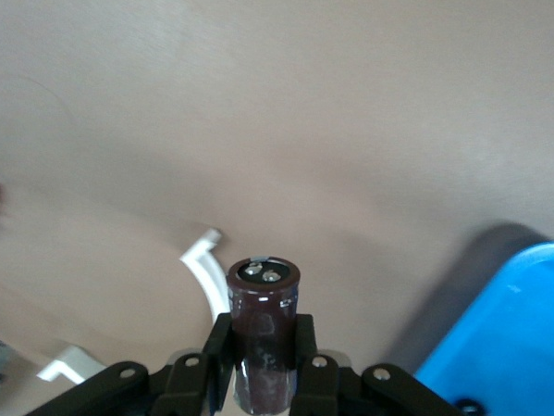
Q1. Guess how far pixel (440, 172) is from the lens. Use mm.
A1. 260 millimeters

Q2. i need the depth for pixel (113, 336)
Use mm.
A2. 319 millimeters

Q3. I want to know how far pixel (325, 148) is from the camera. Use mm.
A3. 262 millimeters

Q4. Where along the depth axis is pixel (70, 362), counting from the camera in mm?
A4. 306 millimeters

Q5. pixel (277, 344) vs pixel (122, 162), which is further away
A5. Pixel (122, 162)

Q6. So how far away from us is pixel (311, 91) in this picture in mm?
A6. 252 millimeters

